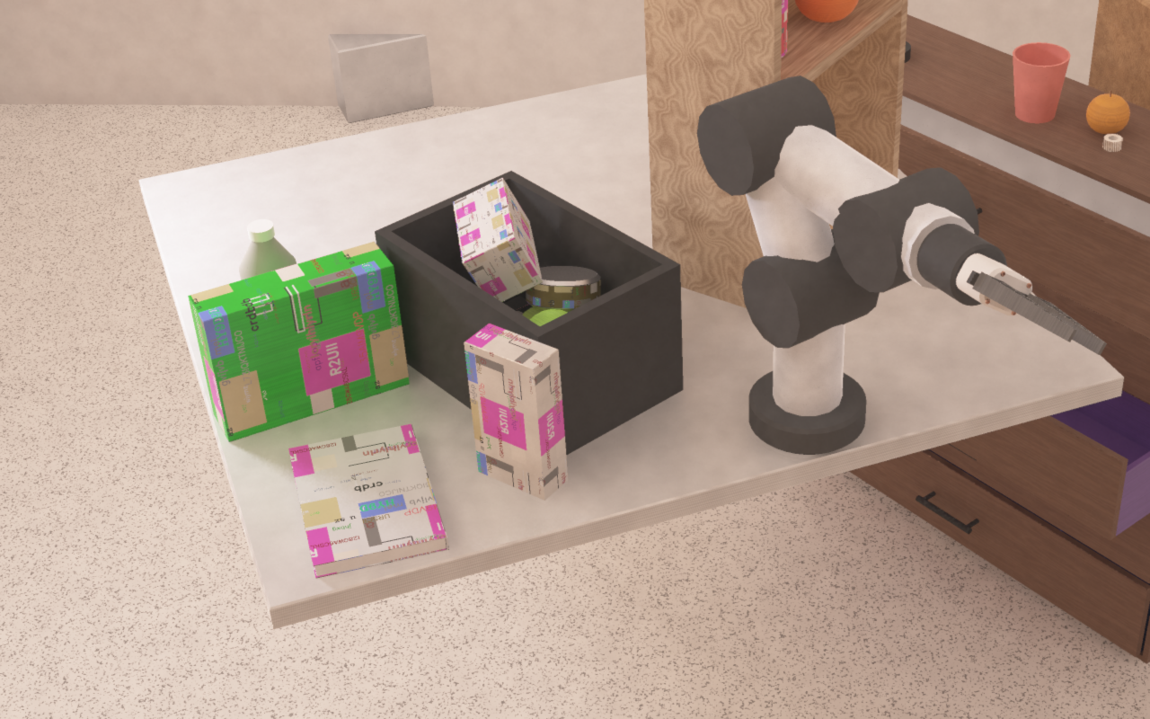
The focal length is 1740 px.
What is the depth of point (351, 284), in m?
1.930
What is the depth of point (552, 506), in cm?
184.1
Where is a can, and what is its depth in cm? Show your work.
Location: (564, 288)
Edge pixels: (529, 288), (600, 288)
Span in the image = 600 - 529 = 71 px
Real span: about 8.0 cm
Depth = focal length * real span / span in the image = 1740 * 8.0 / 71 = 196.1 cm
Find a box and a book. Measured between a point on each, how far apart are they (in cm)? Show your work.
Box: at (300, 340), depth: about 193.7 cm
Book: at (367, 501), depth: about 183.8 cm
Difference across the image: about 19.1 cm
Depth difference = 193.7 - 183.8 = 9.9 cm
Distance = sqrt(difference across the image^2 + depth difference^2) = sqrt(19.1^2 + 9.9^2) = 21.5 cm
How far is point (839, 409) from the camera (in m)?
1.894
